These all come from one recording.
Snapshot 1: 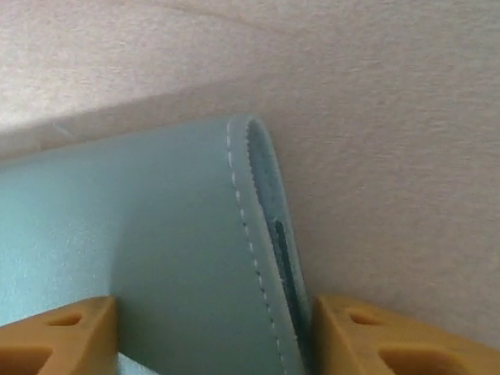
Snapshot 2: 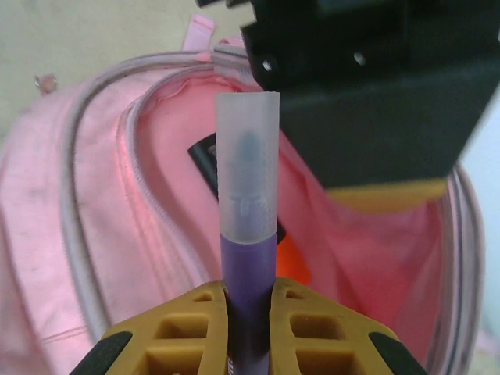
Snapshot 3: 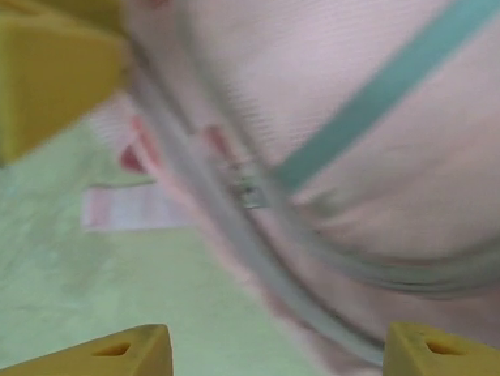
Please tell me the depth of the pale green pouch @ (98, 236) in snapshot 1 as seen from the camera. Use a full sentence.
The distance between the lens and the pale green pouch @ (98, 236) in snapshot 1 is 9.1 cm.

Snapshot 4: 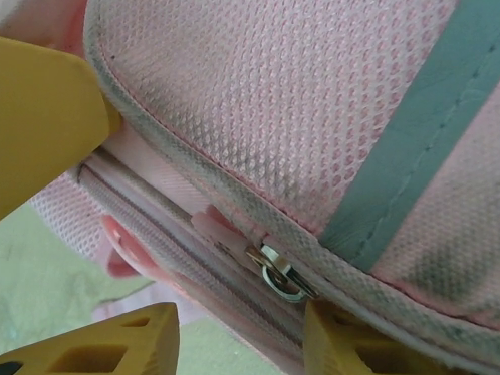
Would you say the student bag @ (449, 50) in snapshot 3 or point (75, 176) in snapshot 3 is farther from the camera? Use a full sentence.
Between the student bag @ (449, 50) in snapshot 3 and point (75, 176) in snapshot 3, the more distant from the lens is point (75, 176) in snapshot 3.

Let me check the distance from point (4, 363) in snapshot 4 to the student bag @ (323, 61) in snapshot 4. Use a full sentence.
The direct distance between point (4, 363) in snapshot 4 and the student bag @ (323, 61) in snapshot 4 works out to 7.7 cm.

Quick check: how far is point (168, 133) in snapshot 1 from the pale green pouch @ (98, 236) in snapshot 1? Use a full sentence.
distance from point (168, 133) in snapshot 1 to the pale green pouch @ (98, 236) in snapshot 1 is roughly 2.5 cm

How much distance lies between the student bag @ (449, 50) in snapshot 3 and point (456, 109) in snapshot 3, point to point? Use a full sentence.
The student bag @ (449, 50) in snapshot 3 and point (456, 109) in snapshot 3 sit about 1.6 cm from each other.

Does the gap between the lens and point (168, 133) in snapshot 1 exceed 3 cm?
yes

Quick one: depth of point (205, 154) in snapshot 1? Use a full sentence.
Point (205, 154) in snapshot 1 has a depth from the camera of 7.9 cm.

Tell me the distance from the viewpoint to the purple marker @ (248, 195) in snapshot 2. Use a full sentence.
The purple marker @ (248, 195) in snapshot 2 appears at a camera distance of 7.2 cm.

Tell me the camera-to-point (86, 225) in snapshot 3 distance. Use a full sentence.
In camera coordinates, point (86, 225) in snapshot 3 has a depth of 30.9 cm.

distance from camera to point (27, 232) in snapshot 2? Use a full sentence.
Looking through the camera, point (27, 232) in snapshot 2 is about 14.2 cm away.

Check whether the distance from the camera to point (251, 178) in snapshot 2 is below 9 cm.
yes

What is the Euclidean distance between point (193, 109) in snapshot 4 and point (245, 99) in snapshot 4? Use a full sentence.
Between point (193, 109) in snapshot 4 and point (245, 99) in snapshot 4, the distance is 1.2 cm.

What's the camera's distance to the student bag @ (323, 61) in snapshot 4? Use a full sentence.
The distance between the lens and the student bag @ (323, 61) in snapshot 4 is 7.4 cm.

